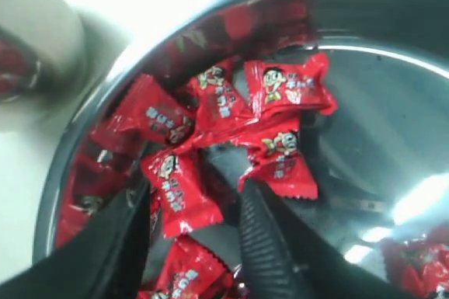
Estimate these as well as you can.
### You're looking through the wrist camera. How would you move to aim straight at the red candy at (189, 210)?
0 centimetres to the left, 3 centimetres down

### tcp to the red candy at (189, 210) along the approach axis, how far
approximately 3 centimetres

